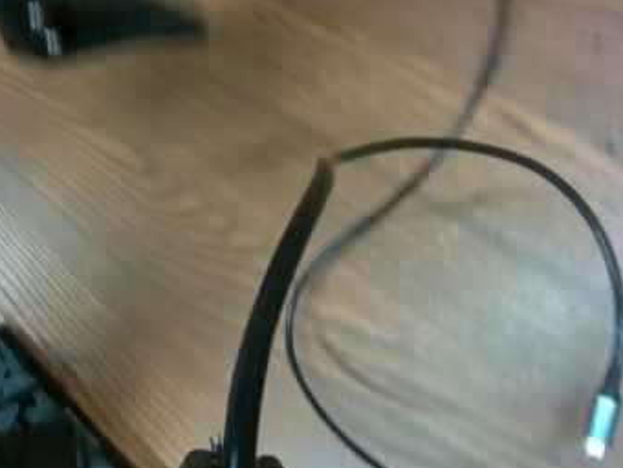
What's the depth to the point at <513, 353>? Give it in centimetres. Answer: 36.3 cm
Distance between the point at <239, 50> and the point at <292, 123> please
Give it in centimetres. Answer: 8.3 cm
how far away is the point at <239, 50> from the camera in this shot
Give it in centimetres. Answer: 47.7 cm
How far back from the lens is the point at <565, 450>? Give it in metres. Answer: 0.344 m
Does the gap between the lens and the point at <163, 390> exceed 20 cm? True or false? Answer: true
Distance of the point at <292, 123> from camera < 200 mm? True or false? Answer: false
